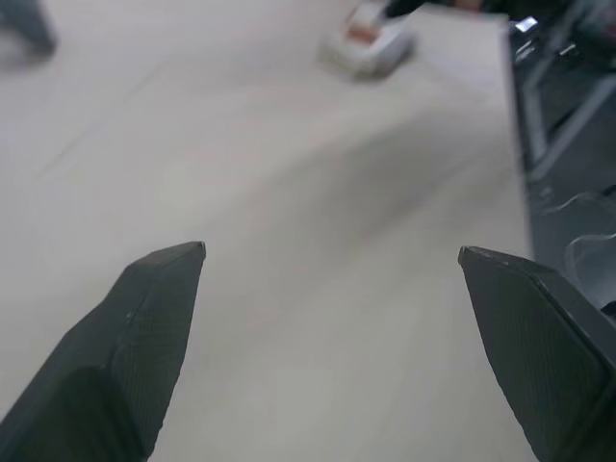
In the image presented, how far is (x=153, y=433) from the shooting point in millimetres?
68

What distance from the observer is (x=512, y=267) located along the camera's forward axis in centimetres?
8.0

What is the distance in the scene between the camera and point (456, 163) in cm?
35.3

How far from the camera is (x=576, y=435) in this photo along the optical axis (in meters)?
0.061

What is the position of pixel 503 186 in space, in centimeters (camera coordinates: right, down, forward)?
(17.4, -4.1, 33.6)

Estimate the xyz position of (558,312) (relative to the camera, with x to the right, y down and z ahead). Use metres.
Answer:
(0.044, 0.014, 0.065)

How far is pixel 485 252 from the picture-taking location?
0.092 meters

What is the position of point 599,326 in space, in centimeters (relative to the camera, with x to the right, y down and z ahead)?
(4.8, 1.5, 6.1)

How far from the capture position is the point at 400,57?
0.477 metres

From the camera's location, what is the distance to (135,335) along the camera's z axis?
2.41 inches

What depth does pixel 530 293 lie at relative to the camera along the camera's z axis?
72 millimetres

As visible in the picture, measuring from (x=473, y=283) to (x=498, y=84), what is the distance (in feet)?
1.469

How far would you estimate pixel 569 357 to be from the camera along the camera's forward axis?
6.2 cm

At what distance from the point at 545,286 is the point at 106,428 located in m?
0.080

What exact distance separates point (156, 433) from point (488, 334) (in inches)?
2.85
